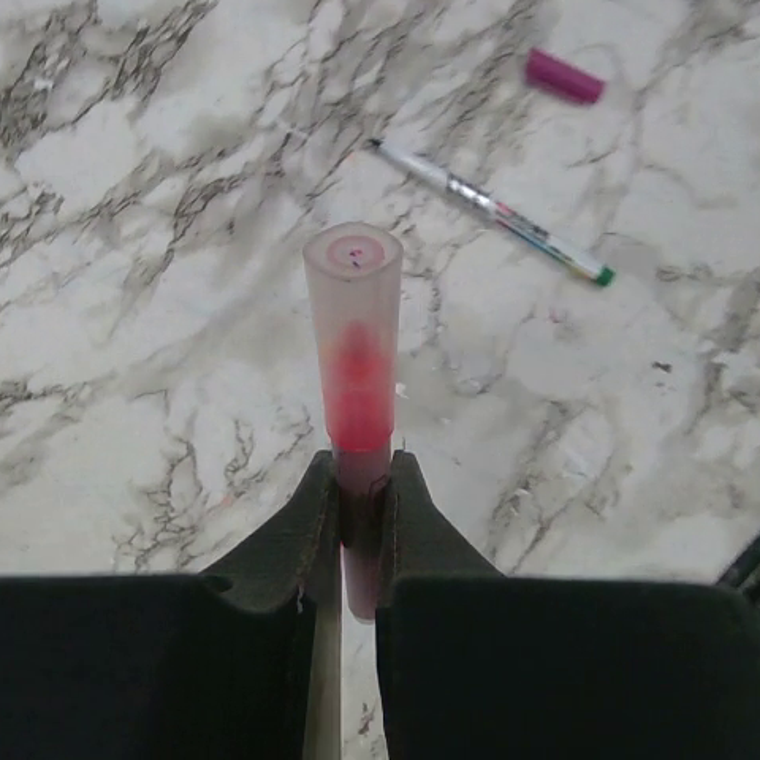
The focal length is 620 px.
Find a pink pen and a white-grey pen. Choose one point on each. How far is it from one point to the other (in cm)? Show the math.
Pink pen: at (353, 260), depth ≈ 9.2 cm
White-grey pen: at (554, 246), depth ≈ 30.2 cm
Offset across the image ≈ 9.7 cm
Depth offset = 30.2 - 9.2 = 21.0 cm
Total distance = √(offset across the image² + depth offset²) = √(9.7² + 21.0²) = 23.1 cm
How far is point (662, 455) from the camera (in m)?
0.304
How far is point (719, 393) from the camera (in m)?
0.309
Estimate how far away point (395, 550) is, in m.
0.087
